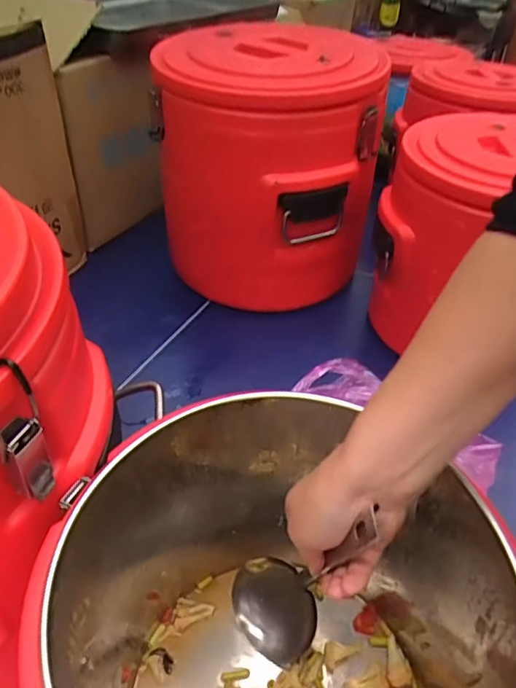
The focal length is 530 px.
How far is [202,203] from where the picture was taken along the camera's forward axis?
2.747 ft

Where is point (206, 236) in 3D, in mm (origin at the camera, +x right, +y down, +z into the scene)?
(-84, -176, 874)

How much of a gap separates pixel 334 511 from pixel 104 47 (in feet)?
2.89

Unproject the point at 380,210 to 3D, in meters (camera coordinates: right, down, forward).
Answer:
(0.183, -0.200, 0.800)

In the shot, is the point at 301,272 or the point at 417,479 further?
the point at 301,272

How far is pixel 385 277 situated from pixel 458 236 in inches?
5.54

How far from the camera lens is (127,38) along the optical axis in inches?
35.53

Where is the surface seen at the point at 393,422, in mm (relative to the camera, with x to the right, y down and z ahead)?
(82, 47, 320)

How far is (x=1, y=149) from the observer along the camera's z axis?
777mm

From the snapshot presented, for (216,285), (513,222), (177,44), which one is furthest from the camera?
(216,285)

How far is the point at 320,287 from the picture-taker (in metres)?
0.94

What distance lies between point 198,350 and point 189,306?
4.15 inches

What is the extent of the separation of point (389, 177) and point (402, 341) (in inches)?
22.18

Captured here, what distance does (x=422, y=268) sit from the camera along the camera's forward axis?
0.78 meters

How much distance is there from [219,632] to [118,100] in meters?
0.90

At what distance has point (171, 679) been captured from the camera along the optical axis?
501mm

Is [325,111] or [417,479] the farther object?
[325,111]

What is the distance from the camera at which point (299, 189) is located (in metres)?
0.79

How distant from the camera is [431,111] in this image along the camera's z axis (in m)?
1.01

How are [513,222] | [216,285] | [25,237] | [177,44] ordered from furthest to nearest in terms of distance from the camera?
[216,285]
[177,44]
[25,237]
[513,222]

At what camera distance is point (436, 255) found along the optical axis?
0.76 meters

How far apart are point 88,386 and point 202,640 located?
28.8 cm

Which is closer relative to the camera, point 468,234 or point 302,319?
point 468,234
